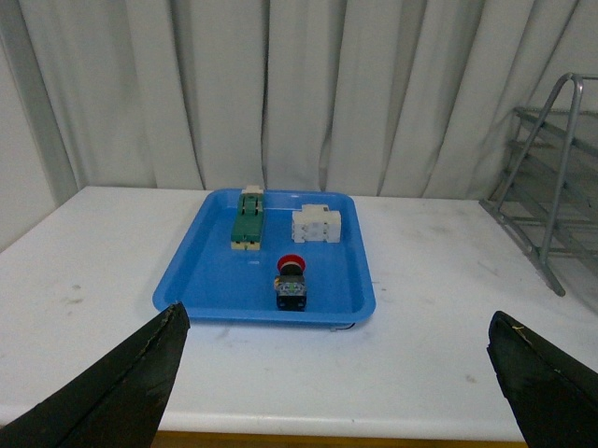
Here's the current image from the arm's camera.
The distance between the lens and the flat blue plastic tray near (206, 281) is 50.7 centimeters.
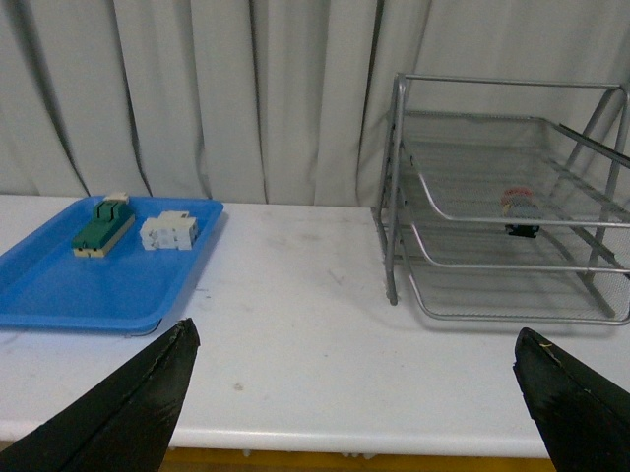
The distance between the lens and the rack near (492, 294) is 52.9 centimeters.
